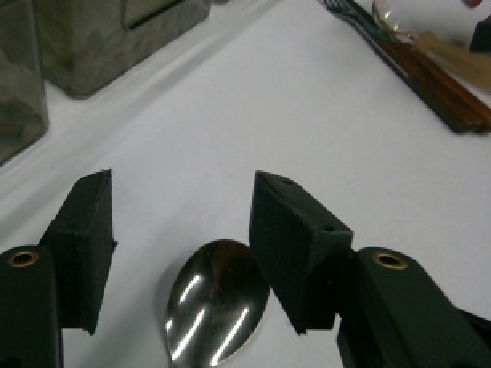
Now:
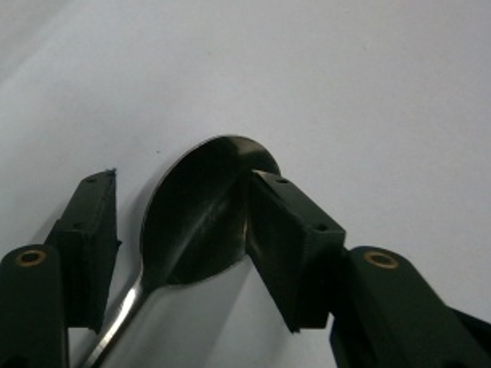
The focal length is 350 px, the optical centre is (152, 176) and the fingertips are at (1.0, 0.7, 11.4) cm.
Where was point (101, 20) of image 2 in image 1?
[149, 141]
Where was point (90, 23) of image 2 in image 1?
[141, 142]
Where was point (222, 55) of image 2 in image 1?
[238, 177]
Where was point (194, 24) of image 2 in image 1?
[220, 151]
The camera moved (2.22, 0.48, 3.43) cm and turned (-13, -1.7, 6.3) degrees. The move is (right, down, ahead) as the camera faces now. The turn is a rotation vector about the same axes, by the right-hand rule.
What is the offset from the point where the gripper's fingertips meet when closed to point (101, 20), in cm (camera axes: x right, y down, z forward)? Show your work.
Same point in image 1: (149, 141)
Lens distortion: small
Corrected for the turn = (149, 141) rotated by (13, 1.7, -6.3) degrees = (151, 58)
Parallax in x = 151 - 101 = 50 px
Pixels from centre = 151 - 152 = -1 px
Depth = (focal length * move right - pixels from centre * move ahead) / parallax = (350 * 2.22 - (-1) * 3.43) / 50 = (777 - (-3.43)) / 50 = 780.43 / 50 = 15.6 cm
Right of the camera = (x - centre x) * depth / focal length = (101 - 152) * 15.6 / 350 = -2.3 cm
Down from the camera = (y - centre y) * depth / focal length = (20 - 176) * 15.6 / 350 = -7.0 cm
From the fingertips = (right, down, depth) - fingertips = (-2.3, -7.0, 15.6) - (1.0, 0.7, 11.4) = (-3.3, -7.7, 4.2) cm
Would the fingertips close on that exact spot? no
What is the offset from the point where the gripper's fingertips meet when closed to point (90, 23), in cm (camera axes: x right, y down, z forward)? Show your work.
Same point in image 1: (141, 142)
Lens distortion: small
Corrected for the turn = (141, 142) rotated by (13, 1.7, -6.3) degrees = (143, 60)
Parallax in x = 143 - 90 = 53 px
Pixels from centre = 143 - 152 = -9 px
Depth = (focal length * move right - pixels from centre * move ahead) / parallax = (350 * 2.22 - (-9) * 3.43) / 53 = (777 - (-30.87)) / 53 = 807.87 / 53 = 15.2 cm
Right of the camera = (x - centre x) * depth / focal length = (90 - 152) * 15.2 / 350 = -2.7 cm
Down from the camera = (y - centre y) * depth / focal length = (23 - 176) * 15.2 / 350 = -6.6 cm
From the fingertips = (right, down, depth) - fingertips = (-2.7, -6.6, 15.2) - (1.0, 0.7, 11.4) = (-3.7, -7.3, 3.8) cm
Would the fingertips close on that exact spot? no
